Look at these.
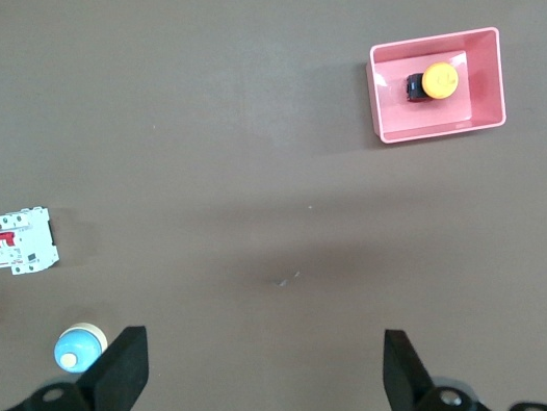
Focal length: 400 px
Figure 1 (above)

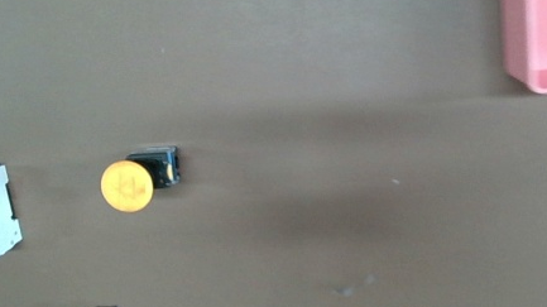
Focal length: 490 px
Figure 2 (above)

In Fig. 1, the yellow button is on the right.
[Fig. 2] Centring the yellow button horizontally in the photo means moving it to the right.
